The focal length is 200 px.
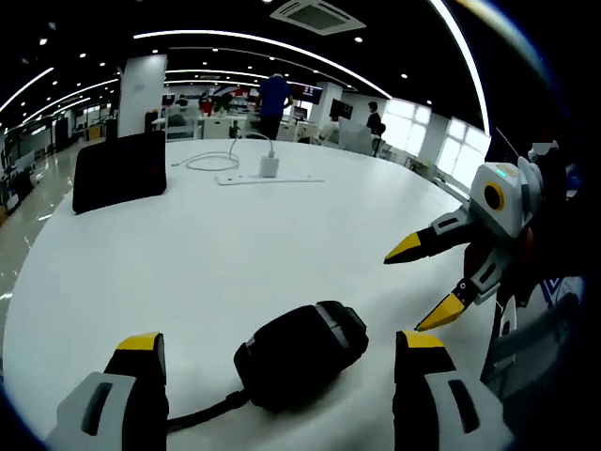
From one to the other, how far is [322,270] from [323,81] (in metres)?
6.792

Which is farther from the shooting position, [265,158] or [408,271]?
[265,158]

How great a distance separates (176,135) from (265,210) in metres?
2.825

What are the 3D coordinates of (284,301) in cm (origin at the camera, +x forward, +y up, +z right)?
(20.3, -6.4, -0.6)

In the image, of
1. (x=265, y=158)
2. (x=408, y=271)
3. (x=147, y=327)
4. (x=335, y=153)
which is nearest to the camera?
(x=147, y=327)

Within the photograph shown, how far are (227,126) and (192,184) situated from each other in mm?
3170

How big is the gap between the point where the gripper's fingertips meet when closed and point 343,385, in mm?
83

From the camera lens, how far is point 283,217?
333mm

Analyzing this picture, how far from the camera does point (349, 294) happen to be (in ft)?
0.731

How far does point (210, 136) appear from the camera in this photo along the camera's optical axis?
2.811 m

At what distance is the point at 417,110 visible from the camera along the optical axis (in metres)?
3.698

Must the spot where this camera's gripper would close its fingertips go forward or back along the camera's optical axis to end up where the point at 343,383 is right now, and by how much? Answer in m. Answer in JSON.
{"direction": "forward", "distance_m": 0.022}

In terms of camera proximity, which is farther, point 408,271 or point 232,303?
point 408,271

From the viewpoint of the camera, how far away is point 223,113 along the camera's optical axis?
3006mm

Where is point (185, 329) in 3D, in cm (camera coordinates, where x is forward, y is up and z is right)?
(15.3, -8.2, -9.6)

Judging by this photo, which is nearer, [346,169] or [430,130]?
[346,169]

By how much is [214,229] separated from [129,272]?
137mm

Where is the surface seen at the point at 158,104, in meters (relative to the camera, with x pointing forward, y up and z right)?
(3.580, 3.594, -3.504)

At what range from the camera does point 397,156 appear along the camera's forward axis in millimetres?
4271

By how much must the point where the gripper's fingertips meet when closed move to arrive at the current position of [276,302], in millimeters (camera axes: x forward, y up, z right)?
(85, -6, -17)

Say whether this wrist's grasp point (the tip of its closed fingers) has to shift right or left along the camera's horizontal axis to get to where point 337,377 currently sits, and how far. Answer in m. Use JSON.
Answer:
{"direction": "right", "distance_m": 0.038}

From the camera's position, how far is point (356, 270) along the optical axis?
259mm

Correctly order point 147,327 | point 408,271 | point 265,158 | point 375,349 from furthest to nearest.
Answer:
1. point 265,158
2. point 408,271
3. point 375,349
4. point 147,327

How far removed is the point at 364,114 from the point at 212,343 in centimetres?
678.1

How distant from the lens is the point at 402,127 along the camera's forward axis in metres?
4.254

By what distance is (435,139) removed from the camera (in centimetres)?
356.1

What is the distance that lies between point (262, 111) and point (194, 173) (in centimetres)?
280.3
